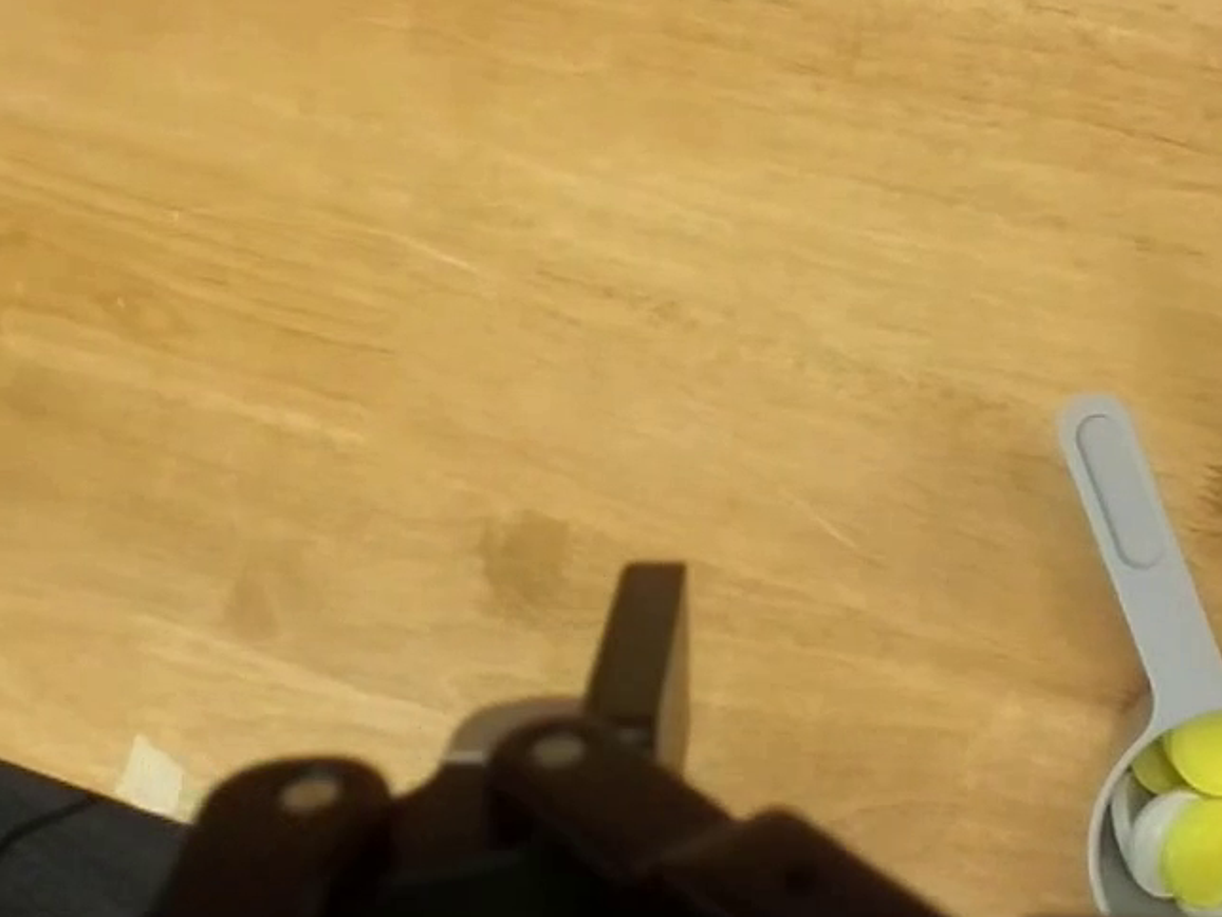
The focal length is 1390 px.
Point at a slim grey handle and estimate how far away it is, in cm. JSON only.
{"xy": [1194, 684], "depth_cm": 34.8}
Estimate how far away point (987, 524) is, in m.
0.413
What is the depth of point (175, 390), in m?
0.460
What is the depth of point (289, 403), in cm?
45.3
